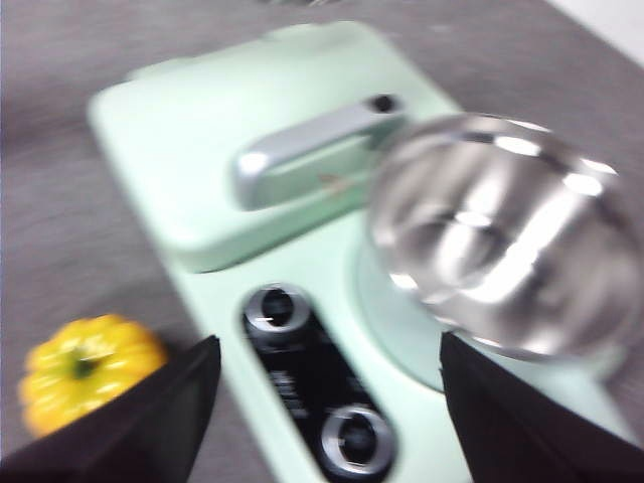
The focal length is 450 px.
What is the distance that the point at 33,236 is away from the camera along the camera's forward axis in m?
0.366

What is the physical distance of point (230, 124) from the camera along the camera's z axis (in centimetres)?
33.4

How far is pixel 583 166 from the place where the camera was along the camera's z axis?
0.263 m

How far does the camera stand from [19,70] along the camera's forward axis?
1.524 ft

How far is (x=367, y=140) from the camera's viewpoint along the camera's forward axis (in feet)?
1.061

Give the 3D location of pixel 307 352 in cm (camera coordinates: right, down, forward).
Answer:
(-1.4, 7.0, 28.1)

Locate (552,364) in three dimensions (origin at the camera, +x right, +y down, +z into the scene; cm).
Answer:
(10.3, 5.8, 21.1)

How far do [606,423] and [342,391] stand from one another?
0.135 meters

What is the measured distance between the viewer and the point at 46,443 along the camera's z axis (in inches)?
2.90

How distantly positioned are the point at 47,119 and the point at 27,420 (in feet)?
0.915

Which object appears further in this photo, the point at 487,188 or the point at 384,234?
the point at 487,188

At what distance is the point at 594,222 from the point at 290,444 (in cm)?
21.3

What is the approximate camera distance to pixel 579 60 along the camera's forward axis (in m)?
0.575

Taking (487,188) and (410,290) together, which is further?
(487,188)

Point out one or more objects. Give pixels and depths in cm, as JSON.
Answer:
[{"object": "pumpkin", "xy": [85, 368], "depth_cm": 26.9}, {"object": "grey counter", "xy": [61, 220], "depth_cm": 37.7}, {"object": "small steamer", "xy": [503, 235], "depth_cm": 29.1}, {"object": "chrome handle", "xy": [309, 134], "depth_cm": 28.7}, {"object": "flat cover", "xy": [210, 131], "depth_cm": 32.9}]

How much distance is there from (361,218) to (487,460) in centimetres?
25.4

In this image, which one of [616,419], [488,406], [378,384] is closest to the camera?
[488,406]

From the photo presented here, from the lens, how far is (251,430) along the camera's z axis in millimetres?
307
